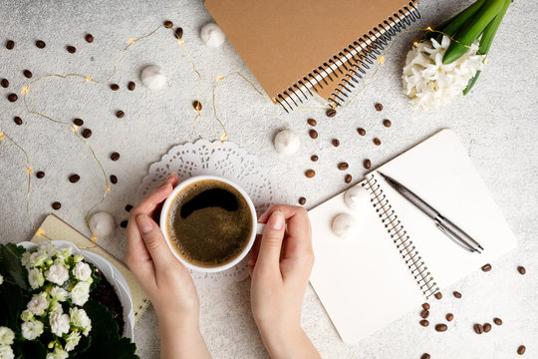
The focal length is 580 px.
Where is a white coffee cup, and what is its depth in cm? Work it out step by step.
Pixel: (165, 218)
Opposite edges: (164, 200), (252, 244)
Size in pixels = sqrt((252 - 164)^2 + (244 - 200)^2) = 98 px
Actual size: about 9.2 cm
Depth = focal length * actual size / size in pixels = 580 * 9.2 / 98 = 54.4 cm
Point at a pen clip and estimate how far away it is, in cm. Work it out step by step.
Pixel: (453, 238)
Opposite edges: (435, 223), (472, 251)
Size in pixels = sqrt((472 - 435)^2 + (251 - 223)^2) = 46 px
Actual size: about 4.9 cm
Depth = focal length * actual size / size in pixels = 580 * 4.9 / 46 = 61.8 cm
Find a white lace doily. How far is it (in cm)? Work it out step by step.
Pixel: (220, 167)
Opposite edges: (194, 143), (247, 275)
Size in pixels = sqrt((247 - 194)^2 + (275 - 143)^2) = 142 px
Actual size: about 14.9 cm
Depth = focal length * actual size / size in pixels = 580 * 14.9 / 142 = 60.9 cm
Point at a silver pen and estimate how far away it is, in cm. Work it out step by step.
Pixel: (436, 217)
Opposite edges: (378, 171), (480, 252)
Size in pixels = sqrt((480 - 378)^2 + (252 - 171)^2) = 130 px
Actual size: about 13.9 cm
Depth = focal length * actual size / size in pixels = 580 * 13.9 / 130 = 62.0 cm
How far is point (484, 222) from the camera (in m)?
0.63
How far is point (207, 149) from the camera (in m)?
0.61
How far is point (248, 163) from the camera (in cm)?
61.0
